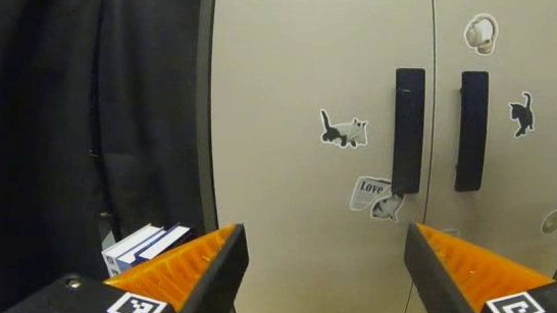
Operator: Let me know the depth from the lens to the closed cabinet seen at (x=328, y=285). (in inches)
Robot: 15.3 in.
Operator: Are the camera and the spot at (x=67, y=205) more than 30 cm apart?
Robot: Yes.
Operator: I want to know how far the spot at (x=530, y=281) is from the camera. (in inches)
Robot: 3.2 in.
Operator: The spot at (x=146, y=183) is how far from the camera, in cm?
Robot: 78.1 cm.
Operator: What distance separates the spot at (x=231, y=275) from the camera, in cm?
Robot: 13.2 cm.
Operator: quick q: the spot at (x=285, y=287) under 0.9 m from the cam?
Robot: Yes.
